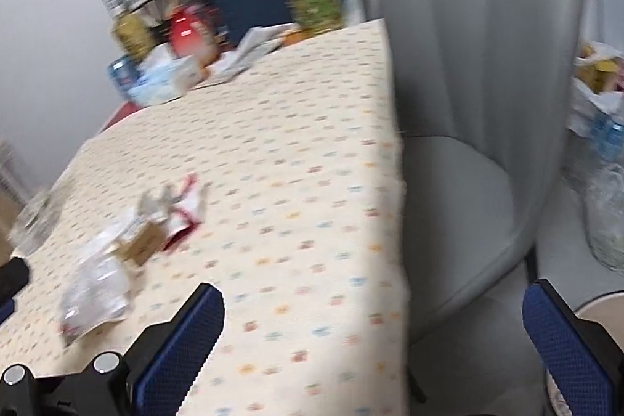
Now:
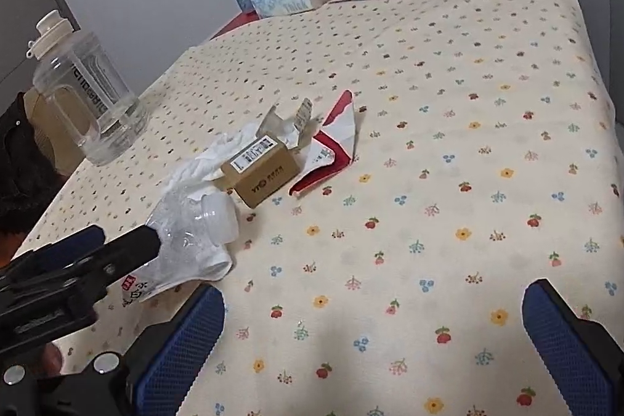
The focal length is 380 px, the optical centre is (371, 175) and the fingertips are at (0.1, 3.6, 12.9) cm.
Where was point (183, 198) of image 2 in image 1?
[93, 266]
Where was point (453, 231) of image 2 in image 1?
[256, 261]
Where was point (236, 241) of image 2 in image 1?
[131, 290]
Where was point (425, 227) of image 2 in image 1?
[240, 261]
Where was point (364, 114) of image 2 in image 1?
[208, 188]
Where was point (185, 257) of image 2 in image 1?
[99, 306]
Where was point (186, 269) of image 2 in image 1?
[101, 315]
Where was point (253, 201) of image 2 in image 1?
[140, 261]
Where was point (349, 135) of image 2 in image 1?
[196, 206]
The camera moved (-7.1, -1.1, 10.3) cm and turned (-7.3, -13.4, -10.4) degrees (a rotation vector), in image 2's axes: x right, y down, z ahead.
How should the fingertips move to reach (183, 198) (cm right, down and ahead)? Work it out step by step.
Match in image 1: (93, 266)
Lens distortion: too large to triangulate
Estimated depth ≈ 22.3 cm
Right of the camera ≈ -12.1 cm
Down from the camera ≈ 1.5 cm
From the fingertips = (right, down, depth) - fingertips = (-12.1, 1.5, 22.3) - (0.1, 3.6, 12.9) = (-12.2, -2.1, 9.4) cm
Between the fingers? no
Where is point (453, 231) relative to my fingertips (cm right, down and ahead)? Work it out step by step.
Match in image 1: (256, 261)
Lens distortion: too large to triangulate
Estimated depth ≈ 19.3 cm
Right of the camera = (x - centre x) × depth / focal length = (453 - 371) × 19.3 / 380 = 4.2 cm
Down from the camera = (y - centre y) × depth / focal length = (231 - 175) × 19.3 / 380 = 2.8 cm
From the fingertips = (right, down, depth) - fingertips = (4.2, 2.8, 19.3) - (0.1, 3.6, 12.9) = (4.1, -0.8, 6.4) cm
Between the fingers? no
